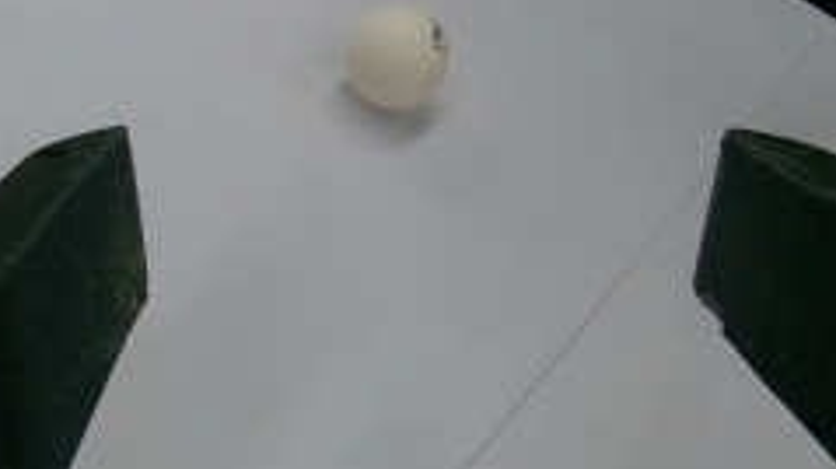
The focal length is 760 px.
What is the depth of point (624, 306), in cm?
27.3
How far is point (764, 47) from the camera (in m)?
0.412
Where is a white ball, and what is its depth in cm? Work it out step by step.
Position in the image: (397, 47)
Edges: (397, 5), (397, 110)
Apparent size = 110 - 5 = 105 px
Physical size ≈ 3.8 cm
Distance from the camera = focal length * physical size / apparent size = 760 * 3.8 / 105 = 27.5 cm
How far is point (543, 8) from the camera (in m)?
0.380
